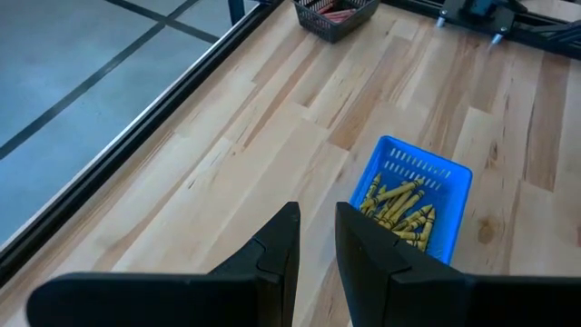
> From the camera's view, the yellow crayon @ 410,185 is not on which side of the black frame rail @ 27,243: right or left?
Left.
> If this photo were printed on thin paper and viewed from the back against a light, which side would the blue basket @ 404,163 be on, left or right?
Left.
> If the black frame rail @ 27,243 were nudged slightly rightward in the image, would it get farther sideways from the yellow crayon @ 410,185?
No.
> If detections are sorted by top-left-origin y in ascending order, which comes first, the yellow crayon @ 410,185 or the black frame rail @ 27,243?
The yellow crayon.
